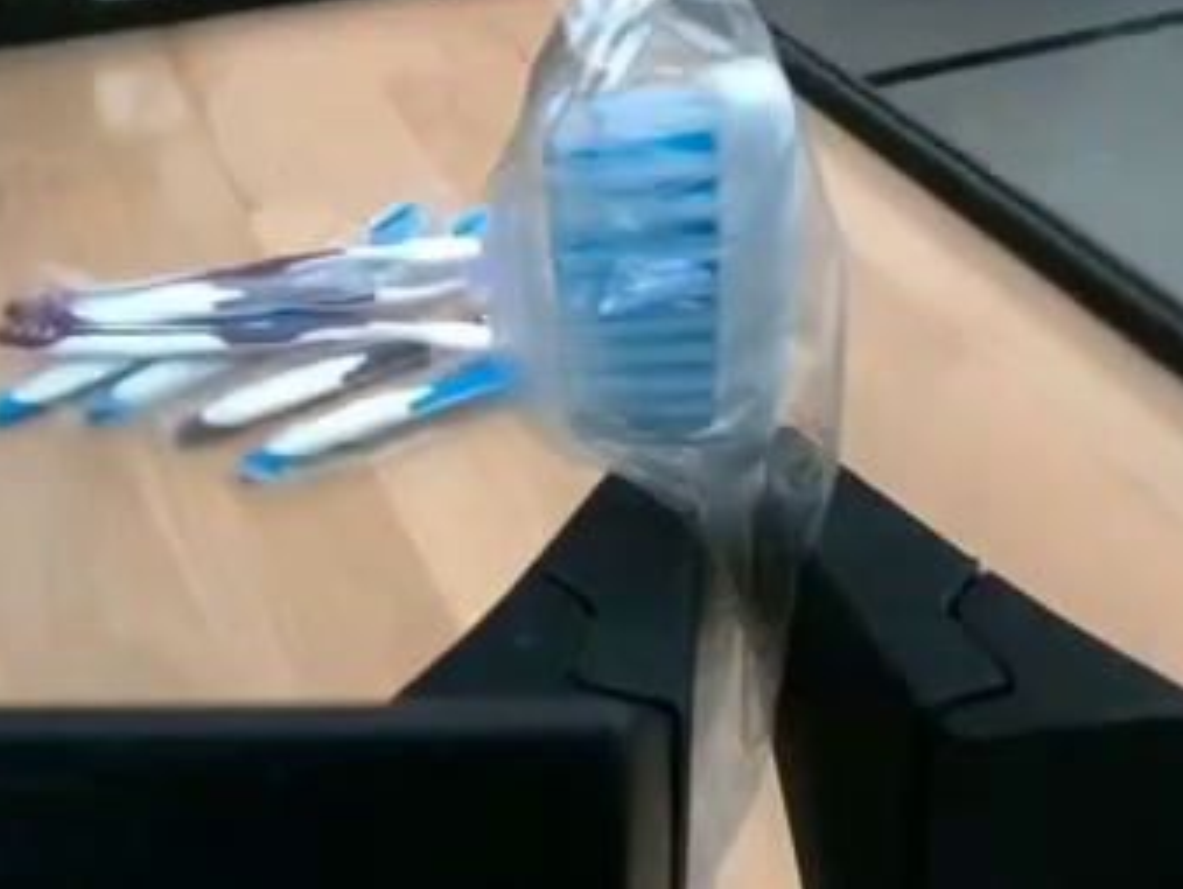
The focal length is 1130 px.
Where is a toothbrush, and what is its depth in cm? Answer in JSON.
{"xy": [313, 379], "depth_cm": 41.1}
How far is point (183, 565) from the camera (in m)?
0.349
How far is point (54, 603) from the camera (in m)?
0.335
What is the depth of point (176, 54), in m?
0.619
